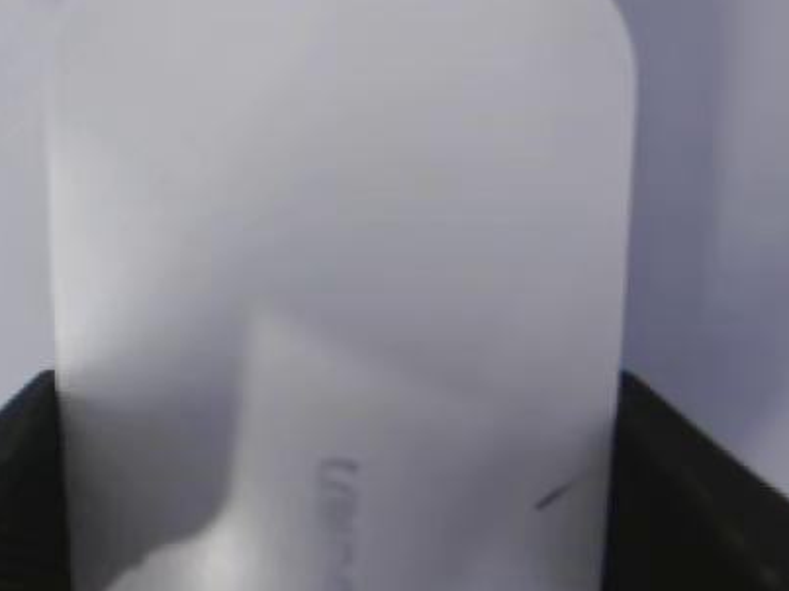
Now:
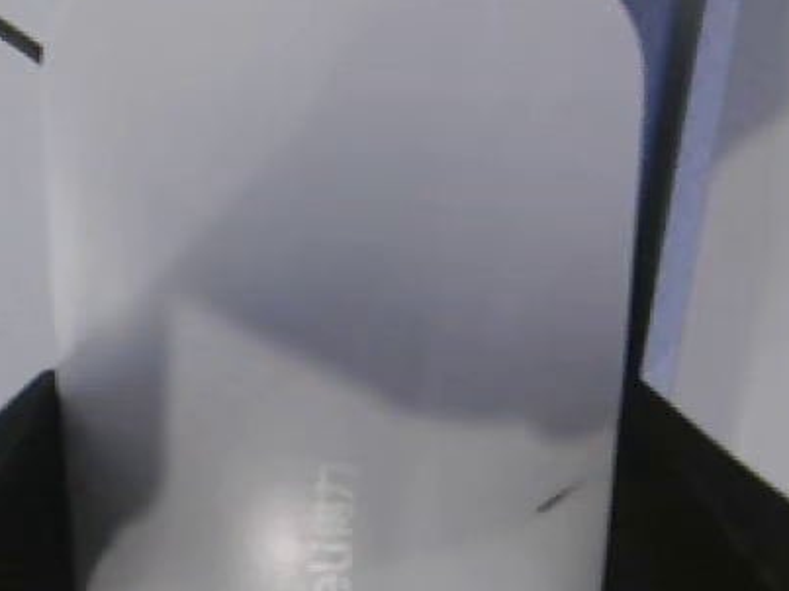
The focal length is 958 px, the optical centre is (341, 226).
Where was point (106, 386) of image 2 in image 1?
moved
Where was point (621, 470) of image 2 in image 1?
on the gripper
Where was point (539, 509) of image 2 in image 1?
moved
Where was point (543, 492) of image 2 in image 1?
moved
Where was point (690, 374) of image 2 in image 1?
out of view
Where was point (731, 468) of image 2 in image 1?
on the gripper
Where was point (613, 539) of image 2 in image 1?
on the gripper
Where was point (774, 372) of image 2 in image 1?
out of view
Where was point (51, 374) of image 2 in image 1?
on the gripper
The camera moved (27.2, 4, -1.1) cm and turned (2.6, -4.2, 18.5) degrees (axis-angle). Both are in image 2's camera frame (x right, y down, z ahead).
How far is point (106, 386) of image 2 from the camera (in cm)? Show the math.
In image 1: it moved, so can't triangulate
Depth ≈ 10.7 cm
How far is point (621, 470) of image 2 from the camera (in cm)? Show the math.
In image 1: it moves with the camera, so can't triangulate
Depth ≈ 10.1 cm
